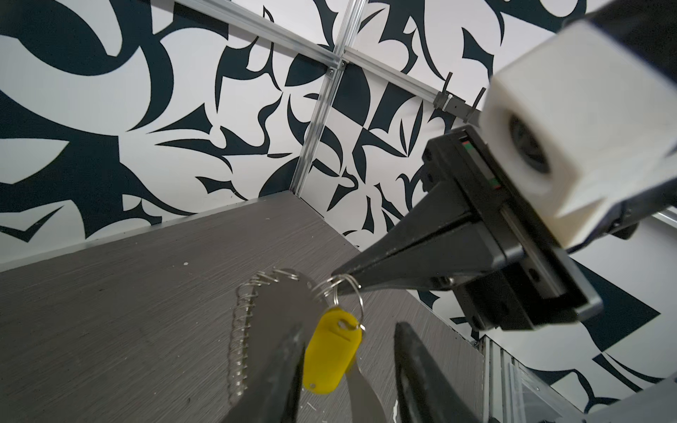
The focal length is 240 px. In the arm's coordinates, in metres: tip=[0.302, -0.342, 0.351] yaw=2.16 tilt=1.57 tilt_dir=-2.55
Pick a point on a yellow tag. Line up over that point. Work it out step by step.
Yellow tag: pixel (337, 338)
Going straight down, the gripper lands at: (345, 338)
Gap right in the picture ≈ 0.004 m
Gap up in the picture ≈ 0.014 m
Picture right, in the arm's axes = (cos(yaw), sin(yaw)) = (cos(2.16), sin(2.16)) = (-0.556, 0.831)
Picture up, in the arm's axes = (-sin(yaw), cos(yaw)) = (-0.831, -0.556)
Move = gap right × picture right + gap up × picture up = 0.004 × (-0.556, 0.831) + 0.014 × (-0.831, -0.556) = (-0.014, -0.004) m
Target = tip + move = (0.302, -0.342) + (-0.014, -0.004) = (0.288, -0.346) m
Distance to move = √((-0.014)² + (-0.004)²) = 0.015 m
Lined up before moving (within 0.02 m)? 0.015 < 0.02, so yes
